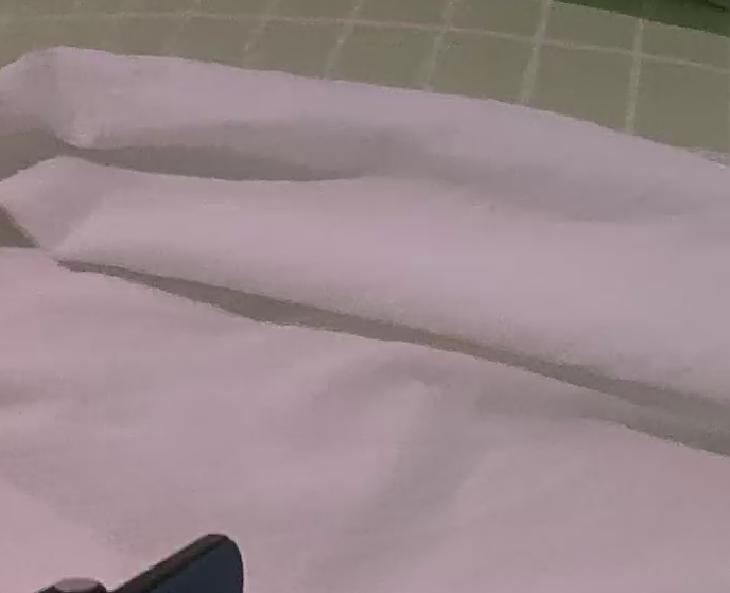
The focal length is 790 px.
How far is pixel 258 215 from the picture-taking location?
255mm

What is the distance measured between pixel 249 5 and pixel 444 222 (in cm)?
15.2

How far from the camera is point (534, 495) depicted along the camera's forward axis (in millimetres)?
191

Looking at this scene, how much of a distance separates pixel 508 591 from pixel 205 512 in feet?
0.266

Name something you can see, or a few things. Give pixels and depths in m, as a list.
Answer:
- green checked sheet (587,57): 0.279 m

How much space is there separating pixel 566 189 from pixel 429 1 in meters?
0.121

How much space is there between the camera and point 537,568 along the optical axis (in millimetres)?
179

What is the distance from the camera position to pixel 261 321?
0.763 ft

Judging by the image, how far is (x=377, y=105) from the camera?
9.98 inches

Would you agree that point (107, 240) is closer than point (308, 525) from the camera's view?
No

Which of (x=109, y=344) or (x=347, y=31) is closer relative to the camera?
(x=109, y=344)

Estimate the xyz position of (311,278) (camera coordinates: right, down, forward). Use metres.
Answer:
(-0.016, -0.006, 0.238)

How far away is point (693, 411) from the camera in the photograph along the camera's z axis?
19.8 centimetres

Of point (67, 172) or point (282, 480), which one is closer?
point (282, 480)

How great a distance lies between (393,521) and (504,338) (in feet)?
0.199

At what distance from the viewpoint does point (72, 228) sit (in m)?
0.265

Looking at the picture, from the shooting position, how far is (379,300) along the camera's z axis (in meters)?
0.230

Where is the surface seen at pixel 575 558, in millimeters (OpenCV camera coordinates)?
(50, 64, 179)
